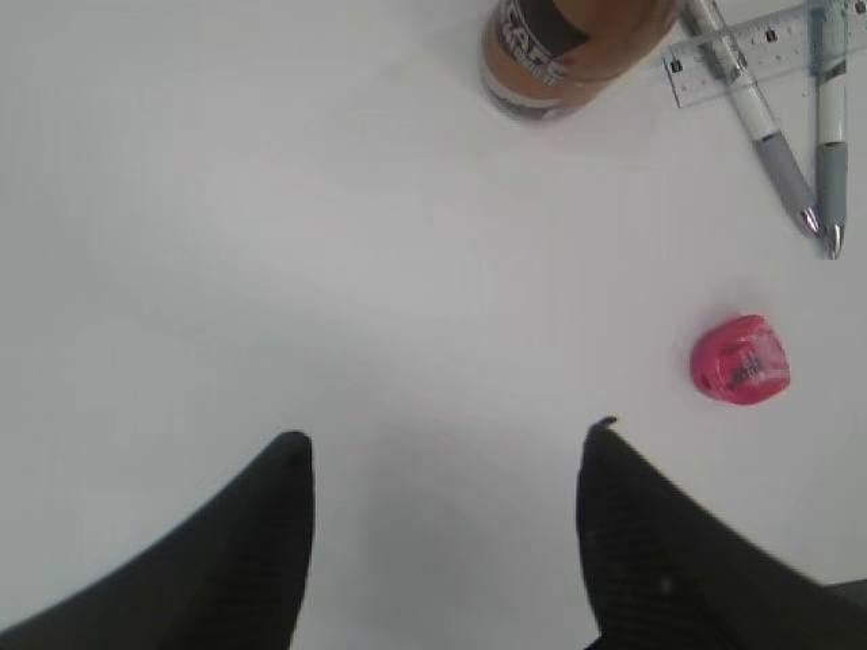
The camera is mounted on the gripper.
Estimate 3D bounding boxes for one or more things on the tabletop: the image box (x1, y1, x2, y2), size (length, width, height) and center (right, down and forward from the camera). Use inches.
- red round object: [691, 316, 791, 405]; [1.6, 1.5, 0.7]; [5.5, 0.7, 12.4] in

